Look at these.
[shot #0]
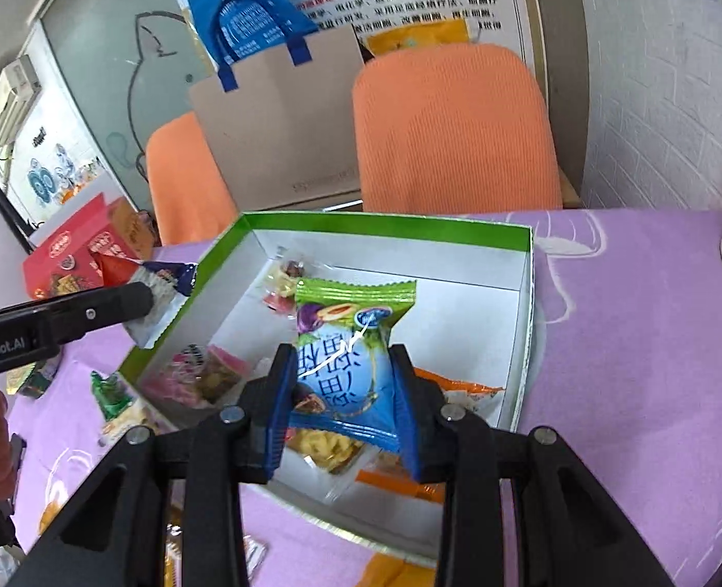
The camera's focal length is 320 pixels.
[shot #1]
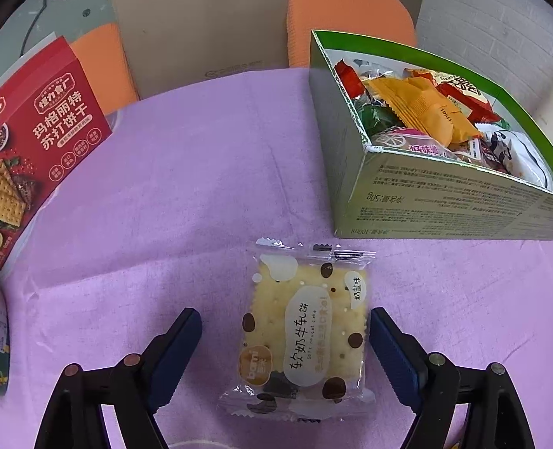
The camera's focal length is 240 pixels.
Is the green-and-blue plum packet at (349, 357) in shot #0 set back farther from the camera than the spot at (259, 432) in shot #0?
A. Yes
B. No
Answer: A. Yes
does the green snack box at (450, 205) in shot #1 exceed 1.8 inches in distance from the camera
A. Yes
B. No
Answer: A. Yes
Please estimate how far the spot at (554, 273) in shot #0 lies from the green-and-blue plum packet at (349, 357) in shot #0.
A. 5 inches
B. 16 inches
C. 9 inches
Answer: C. 9 inches
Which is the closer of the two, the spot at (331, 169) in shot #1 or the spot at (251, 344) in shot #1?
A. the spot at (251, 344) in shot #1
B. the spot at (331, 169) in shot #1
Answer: A. the spot at (251, 344) in shot #1
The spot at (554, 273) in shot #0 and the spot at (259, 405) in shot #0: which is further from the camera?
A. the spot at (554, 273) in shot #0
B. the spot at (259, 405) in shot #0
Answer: A. the spot at (554, 273) in shot #0
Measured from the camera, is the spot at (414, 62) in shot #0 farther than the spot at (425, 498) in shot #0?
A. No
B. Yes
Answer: B. Yes
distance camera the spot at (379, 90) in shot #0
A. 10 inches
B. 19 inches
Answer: B. 19 inches
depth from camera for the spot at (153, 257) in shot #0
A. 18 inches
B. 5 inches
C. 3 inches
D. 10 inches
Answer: A. 18 inches
